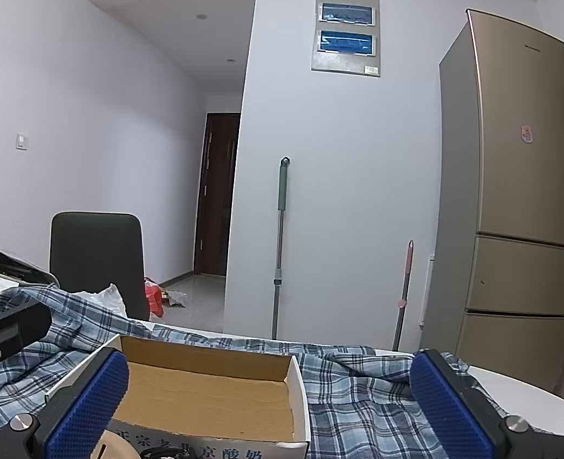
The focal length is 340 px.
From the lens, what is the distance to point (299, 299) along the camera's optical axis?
59.43 inches

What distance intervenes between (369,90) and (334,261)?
0.816 meters

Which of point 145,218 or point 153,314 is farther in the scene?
point 145,218

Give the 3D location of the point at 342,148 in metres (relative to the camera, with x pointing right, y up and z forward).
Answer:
(0.273, 0.368, 1.474)

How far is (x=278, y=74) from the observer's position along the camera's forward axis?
4.934ft

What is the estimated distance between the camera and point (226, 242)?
4.285 metres

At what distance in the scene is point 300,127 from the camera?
1499 mm

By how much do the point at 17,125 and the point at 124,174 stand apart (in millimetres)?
1236

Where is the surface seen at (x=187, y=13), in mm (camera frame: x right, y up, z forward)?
(-714, 1704, 2153)

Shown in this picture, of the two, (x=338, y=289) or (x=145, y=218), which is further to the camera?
(x=145, y=218)

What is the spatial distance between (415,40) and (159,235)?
295.4 cm

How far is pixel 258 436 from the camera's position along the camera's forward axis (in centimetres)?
28.5

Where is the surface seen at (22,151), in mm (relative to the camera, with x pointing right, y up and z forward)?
(-1491, 485, 1472)

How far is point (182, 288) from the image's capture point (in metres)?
3.674

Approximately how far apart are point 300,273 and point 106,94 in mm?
2032

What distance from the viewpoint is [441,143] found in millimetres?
1396

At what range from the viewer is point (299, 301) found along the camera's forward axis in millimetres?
1508

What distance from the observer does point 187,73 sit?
3.507 m

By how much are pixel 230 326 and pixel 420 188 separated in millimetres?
1106

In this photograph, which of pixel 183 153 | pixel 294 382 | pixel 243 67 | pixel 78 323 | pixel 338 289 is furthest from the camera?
pixel 183 153

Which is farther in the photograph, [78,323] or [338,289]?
[338,289]

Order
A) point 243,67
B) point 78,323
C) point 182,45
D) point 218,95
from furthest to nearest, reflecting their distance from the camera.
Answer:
1. point 218,95
2. point 243,67
3. point 182,45
4. point 78,323

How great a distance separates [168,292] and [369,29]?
2995 millimetres
